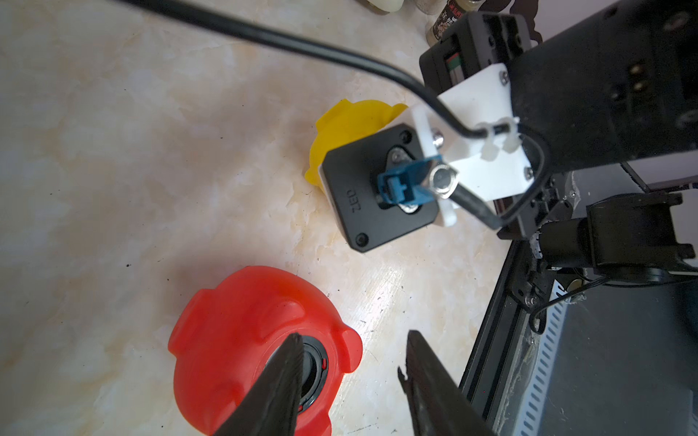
I'd like the distance from the camera to the spot at pixel (380,39).
A. 18.1 cm B. 9.3 cm C. 35.2 cm D. 68.6 cm
C
Report the point-to-point distance between the spot at pixel (380,39) and the spot at pixel (224,378).
A. 40.0 cm B. 21.6 cm
A
How far from the camera would you say the spot at pixel (100,225) is?
A. 10.5 cm B. 20.6 cm
B
depth of the spot at pixel (372,229)
A. 7.7 cm B. 12.4 cm C. 4.7 cm D. 20.0 cm
A
